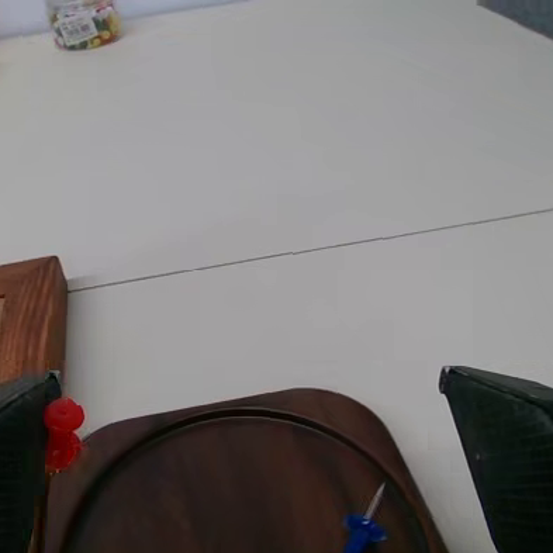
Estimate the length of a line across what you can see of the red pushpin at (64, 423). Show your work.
Actual span ≈ 1.2 cm
Edge pixels: (64, 397), (64, 469)
Span in pixels = 469 − 397 = 72 px
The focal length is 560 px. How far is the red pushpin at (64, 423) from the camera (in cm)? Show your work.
Depth = focal length × actual span ÷ span in pixels = 560 × 1.2 ÷ 72 = 9.3 cm
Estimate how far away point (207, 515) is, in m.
0.142
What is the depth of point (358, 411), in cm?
15.7
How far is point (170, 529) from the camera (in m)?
0.140
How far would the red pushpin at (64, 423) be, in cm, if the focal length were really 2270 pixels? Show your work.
Depth = focal length × actual span ÷ span in pixels = 2270 × 1.2 ÷ 72 = 37.8 cm
